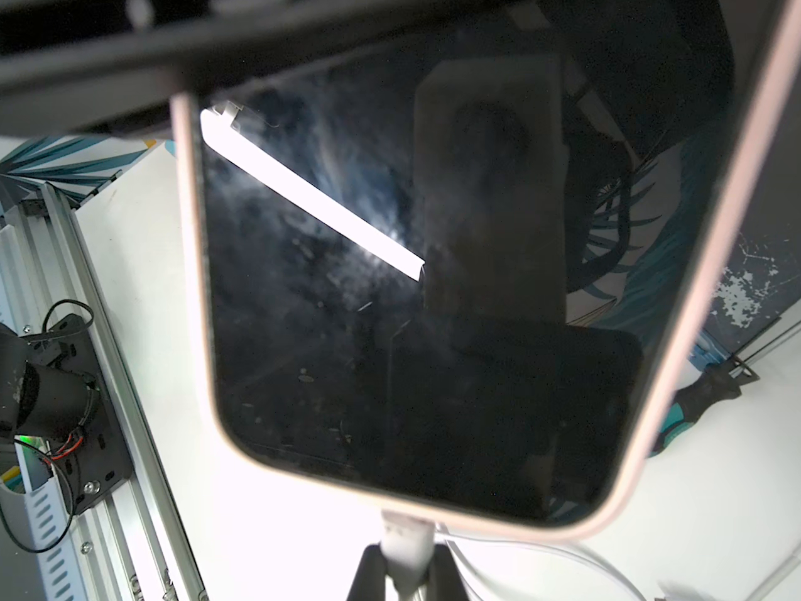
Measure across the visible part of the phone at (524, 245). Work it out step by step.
Actual size ~ 7.9 cm
Opposite edges: (185, 245), (730, 245)
Size in pixels = 730 - 185 = 545 px
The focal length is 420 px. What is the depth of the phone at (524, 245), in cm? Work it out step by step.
Depth = focal length * actual size / size in pixels = 420 * 7.9 / 545 = 6.1 cm
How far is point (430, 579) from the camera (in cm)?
8.3
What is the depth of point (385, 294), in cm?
6.7
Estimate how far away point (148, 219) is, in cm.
50.8
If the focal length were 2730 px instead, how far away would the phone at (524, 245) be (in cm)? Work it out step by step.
Depth = focal length * actual size / size in pixels = 2730 * 7.9 / 545 = 39.6 cm
